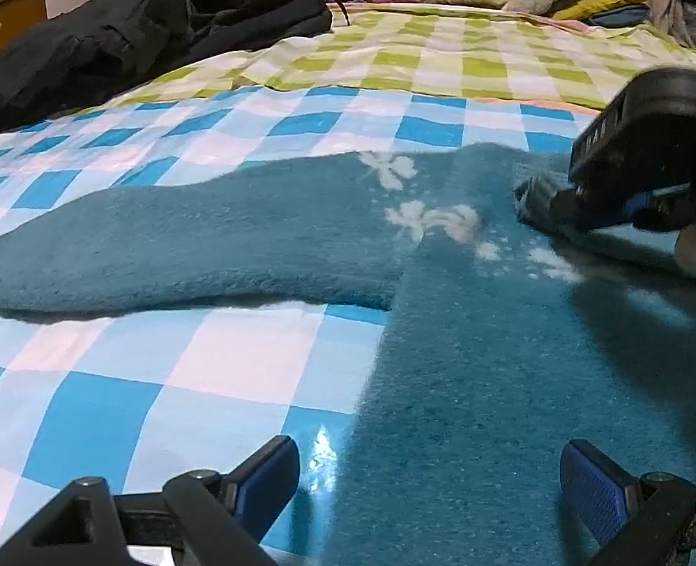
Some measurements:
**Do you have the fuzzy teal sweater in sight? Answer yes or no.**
Yes

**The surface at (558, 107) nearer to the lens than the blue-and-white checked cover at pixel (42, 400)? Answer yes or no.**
No

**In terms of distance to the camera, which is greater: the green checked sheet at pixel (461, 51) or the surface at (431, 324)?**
The green checked sheet at pixel (461, 51)

